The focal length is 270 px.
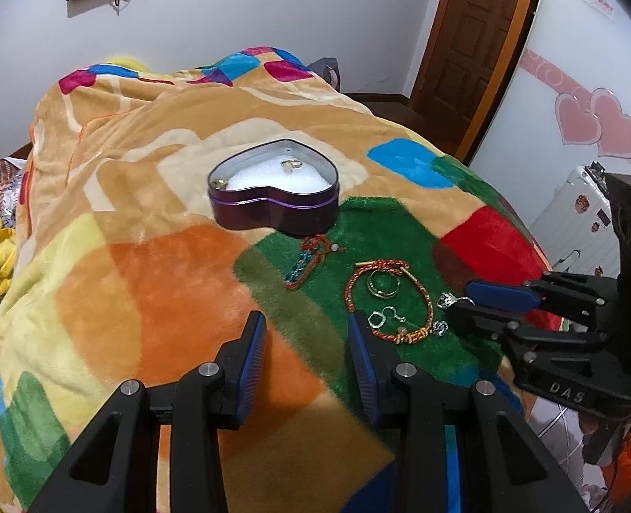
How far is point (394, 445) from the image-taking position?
10.6 cm

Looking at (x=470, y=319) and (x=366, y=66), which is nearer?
(x=470, y=319)

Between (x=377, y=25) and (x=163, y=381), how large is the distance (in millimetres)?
2060

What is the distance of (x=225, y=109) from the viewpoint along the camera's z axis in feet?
0.94

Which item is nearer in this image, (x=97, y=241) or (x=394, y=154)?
(x=97, y=241)

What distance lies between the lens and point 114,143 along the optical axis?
0.25 metres

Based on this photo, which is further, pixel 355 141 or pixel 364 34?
pixel 364 34

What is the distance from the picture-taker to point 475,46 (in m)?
1.14

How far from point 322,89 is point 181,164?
1.700 feet

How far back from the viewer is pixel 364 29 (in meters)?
1.28

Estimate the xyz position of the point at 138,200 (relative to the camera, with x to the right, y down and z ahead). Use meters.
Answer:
(-0.158, -0.049, 0.201)

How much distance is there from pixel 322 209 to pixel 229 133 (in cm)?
17.4

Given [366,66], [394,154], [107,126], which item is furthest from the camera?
[366,66]

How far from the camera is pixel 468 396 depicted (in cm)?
6.2

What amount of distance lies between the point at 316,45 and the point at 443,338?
174.3 cm

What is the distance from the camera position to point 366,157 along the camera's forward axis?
0.28m

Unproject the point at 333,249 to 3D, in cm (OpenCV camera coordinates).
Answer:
(1.3, -0.5, 19.0)

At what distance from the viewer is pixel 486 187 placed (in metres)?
0.30

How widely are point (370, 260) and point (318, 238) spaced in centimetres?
4.1

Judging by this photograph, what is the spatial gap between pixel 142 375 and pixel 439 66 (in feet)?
7.37

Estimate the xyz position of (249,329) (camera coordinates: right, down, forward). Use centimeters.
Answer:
(-2.7, 3.1, 10.7)

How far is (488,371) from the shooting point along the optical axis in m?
0.14

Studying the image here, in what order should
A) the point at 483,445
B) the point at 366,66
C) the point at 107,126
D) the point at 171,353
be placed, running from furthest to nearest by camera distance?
the point at 366,66, the point at 107,126, the point at 171,353, the point at 483,445
